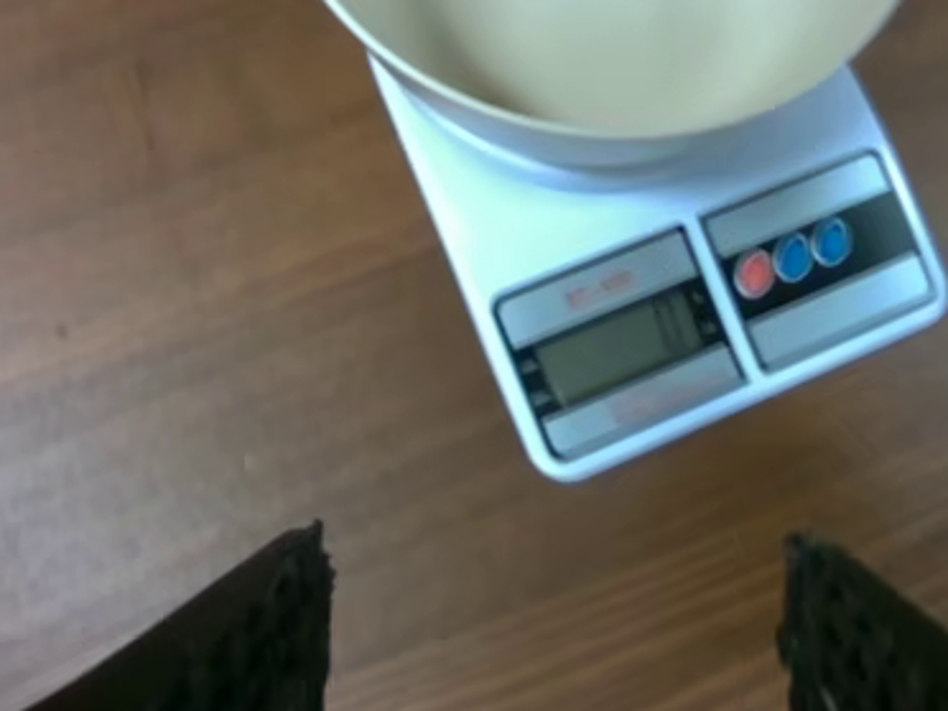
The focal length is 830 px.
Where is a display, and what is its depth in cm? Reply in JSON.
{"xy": [640, 337], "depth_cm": 26.4}
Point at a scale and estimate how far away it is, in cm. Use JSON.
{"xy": [681, 284], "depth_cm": 26.7}
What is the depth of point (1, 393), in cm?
26.5
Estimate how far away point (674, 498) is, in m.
0.275
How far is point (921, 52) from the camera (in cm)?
31.4
